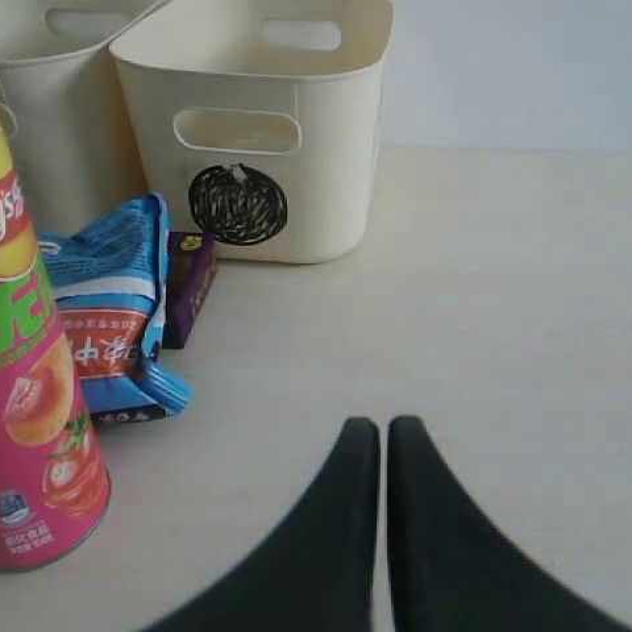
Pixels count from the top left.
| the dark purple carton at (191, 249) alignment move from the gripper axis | 13 cm to the left, 5 cm down. |
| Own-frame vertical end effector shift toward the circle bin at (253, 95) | Up. |
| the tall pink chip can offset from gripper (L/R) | 14 cm to the left. |
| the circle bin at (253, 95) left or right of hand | Left. |
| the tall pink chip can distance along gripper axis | 11 cm. |
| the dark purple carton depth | 43 cm. |
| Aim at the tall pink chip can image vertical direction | Down. |
